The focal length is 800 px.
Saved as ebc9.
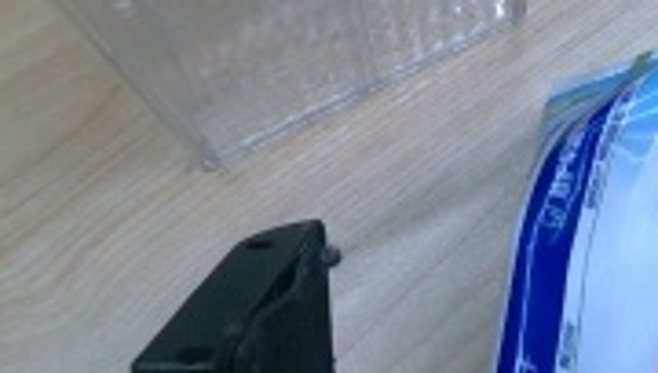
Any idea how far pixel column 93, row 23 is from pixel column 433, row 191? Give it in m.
0.086m
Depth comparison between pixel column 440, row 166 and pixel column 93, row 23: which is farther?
pixel column 440, row 166
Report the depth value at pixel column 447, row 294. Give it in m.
0.187m
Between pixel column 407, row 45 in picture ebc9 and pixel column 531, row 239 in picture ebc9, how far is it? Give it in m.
0.072m
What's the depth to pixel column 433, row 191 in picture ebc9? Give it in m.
0.199m
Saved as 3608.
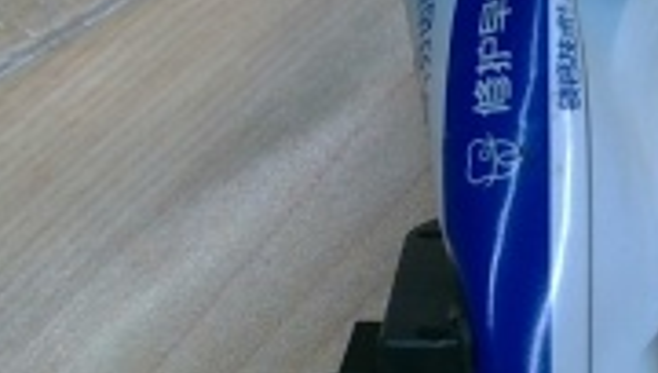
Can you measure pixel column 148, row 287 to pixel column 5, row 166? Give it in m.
0.033m
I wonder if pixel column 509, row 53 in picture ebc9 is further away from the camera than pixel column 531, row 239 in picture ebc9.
yes
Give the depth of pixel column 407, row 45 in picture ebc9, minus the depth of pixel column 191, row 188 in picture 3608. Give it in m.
0.058m
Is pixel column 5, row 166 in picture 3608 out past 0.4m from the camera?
no
